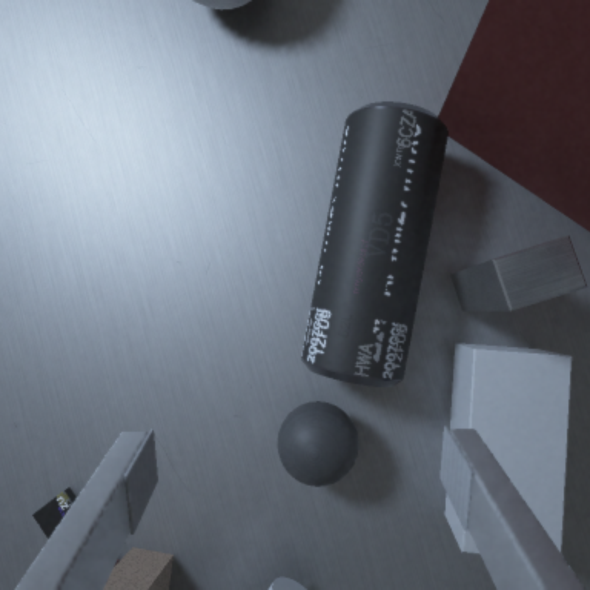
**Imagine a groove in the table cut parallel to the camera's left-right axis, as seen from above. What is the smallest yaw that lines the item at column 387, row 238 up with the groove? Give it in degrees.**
Approx. 79°

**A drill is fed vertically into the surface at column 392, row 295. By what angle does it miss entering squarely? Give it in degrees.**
Approx. 27°

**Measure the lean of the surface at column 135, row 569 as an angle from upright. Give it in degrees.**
Approx. 0°

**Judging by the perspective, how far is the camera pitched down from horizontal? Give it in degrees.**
Approx. 83°

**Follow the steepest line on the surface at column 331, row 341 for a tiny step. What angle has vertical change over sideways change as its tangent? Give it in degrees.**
Approx. 28°

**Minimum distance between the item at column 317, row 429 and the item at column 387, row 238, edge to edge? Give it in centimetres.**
Approx. 1.7 cm

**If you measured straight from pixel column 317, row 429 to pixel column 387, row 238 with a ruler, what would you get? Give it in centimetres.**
Approx. 9.8 cm

